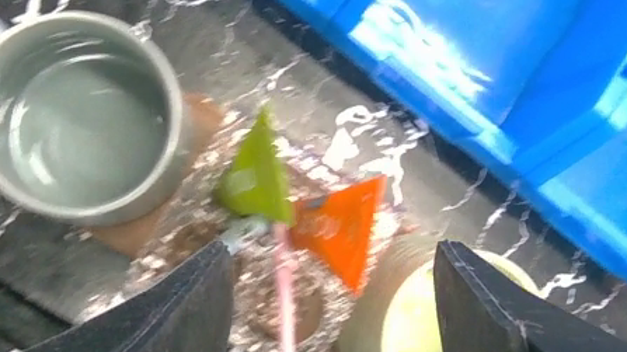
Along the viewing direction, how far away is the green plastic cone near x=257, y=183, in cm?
24.9 cm
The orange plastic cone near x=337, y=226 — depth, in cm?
25.3 cm
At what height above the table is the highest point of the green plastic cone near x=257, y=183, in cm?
17.1 cm
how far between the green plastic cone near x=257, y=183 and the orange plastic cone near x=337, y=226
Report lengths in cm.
3.7 cm
